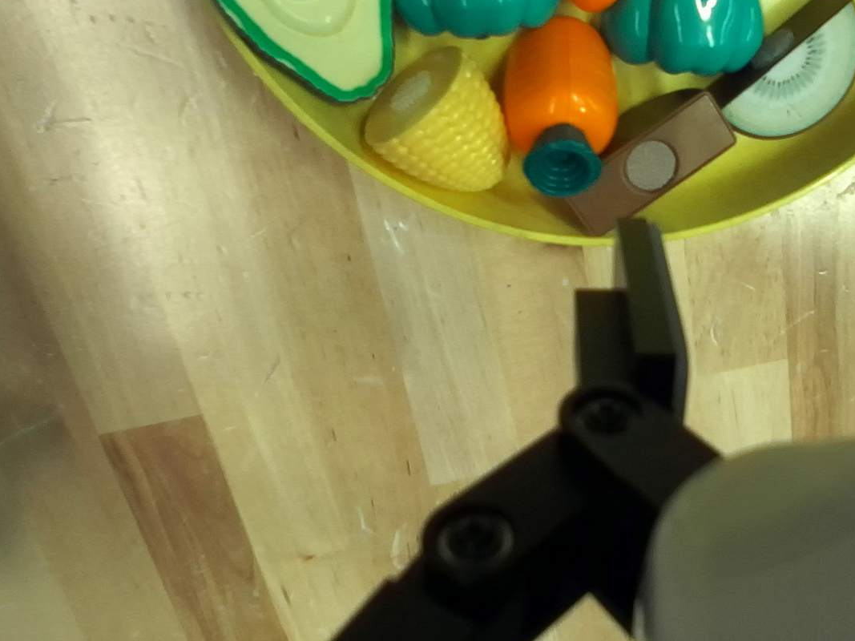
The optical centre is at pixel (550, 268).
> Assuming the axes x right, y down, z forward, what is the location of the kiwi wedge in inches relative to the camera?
(3.0, -2.1, 10.1)
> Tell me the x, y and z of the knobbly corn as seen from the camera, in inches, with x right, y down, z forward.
(-1.2, -1.5, 9.1)
